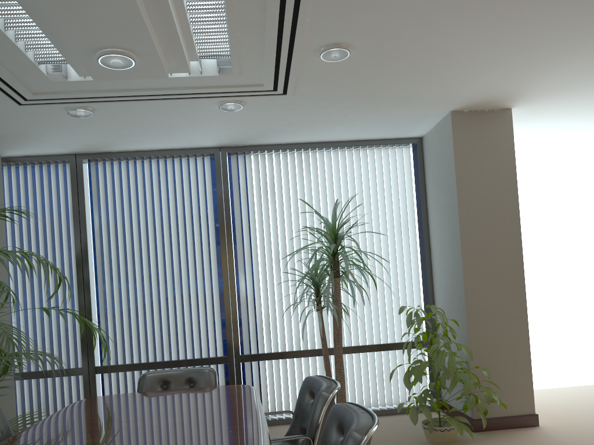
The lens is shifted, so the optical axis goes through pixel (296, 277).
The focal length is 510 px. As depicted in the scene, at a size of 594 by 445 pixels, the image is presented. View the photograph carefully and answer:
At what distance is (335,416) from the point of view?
8.52ft

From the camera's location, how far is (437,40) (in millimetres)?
3393

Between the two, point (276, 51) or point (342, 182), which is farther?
point (342, 182)

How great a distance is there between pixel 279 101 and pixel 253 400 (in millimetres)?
2474

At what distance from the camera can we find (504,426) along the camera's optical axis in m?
4.81

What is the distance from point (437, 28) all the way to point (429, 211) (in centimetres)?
261

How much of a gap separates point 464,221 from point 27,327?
4637 mm

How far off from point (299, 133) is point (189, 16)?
2340 millimetres

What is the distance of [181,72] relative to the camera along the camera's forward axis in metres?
3.38

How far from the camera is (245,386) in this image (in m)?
3.88

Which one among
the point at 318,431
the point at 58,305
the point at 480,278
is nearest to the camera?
the point at 318,431

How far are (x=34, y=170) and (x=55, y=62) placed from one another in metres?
2.50

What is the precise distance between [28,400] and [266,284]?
9.14ft

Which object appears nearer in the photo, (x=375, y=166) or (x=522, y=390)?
(x=522, y=390)

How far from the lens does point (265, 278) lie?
5623 millimetres

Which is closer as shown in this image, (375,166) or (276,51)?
(276,51)

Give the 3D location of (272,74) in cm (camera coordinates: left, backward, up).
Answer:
(17, -371, 147)

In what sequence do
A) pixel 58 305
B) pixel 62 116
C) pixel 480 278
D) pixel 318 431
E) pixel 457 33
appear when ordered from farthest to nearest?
1. pixel 58 305
2. pixel 480 278
3. pixel 62 116
4. pixel 457 33
5. pixel 318 431

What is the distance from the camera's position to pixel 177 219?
18.4 feet

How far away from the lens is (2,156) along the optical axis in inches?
209

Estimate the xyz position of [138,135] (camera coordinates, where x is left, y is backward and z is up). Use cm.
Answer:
(153, -493, 137)

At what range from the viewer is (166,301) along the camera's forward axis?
5.59 m

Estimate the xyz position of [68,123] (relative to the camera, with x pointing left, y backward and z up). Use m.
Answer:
(2.00, -4.48, 1.34)
